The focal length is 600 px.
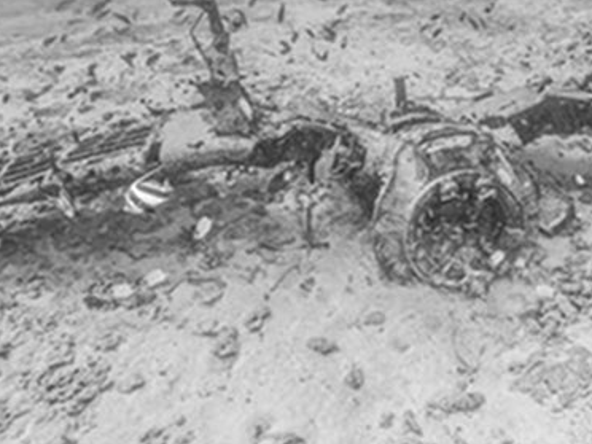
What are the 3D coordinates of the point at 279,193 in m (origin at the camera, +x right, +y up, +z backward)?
(-0.15, 0.30, -6.30)

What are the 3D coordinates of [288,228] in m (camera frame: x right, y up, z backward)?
(-0.05, -0.06, -5.82)

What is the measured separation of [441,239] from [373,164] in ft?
2.80

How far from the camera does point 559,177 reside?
6282 millimetres

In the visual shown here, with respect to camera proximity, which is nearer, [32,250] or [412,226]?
[412,226]

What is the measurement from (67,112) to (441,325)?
774cm

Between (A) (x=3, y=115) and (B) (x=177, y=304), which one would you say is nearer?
(B) (x=177, y=304)

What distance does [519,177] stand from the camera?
4.89 metres

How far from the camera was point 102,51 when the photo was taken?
44.7 feet

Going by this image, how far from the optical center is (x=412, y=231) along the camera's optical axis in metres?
4.50

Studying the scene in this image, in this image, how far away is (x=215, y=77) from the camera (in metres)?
5.75

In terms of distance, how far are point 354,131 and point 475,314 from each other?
1949 mm

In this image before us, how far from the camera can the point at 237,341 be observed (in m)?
4.56

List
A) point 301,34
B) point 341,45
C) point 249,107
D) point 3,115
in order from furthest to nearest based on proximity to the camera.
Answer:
point 301,34
point 341,45
point 3,115
point 249,107

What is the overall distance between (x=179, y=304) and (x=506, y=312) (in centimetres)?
263

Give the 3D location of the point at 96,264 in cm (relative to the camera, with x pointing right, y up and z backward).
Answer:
(-175, -39, -560)

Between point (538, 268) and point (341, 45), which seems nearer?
point (538, 268)

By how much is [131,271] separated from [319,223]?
5.75 ft

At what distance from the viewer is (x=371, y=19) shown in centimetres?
1483

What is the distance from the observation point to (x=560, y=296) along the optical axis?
4538 mm

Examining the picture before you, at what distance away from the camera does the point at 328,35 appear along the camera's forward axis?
1181 centimetres

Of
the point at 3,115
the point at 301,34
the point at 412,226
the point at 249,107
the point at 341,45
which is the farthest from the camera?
the point at 301,34

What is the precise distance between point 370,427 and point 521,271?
6.54ft
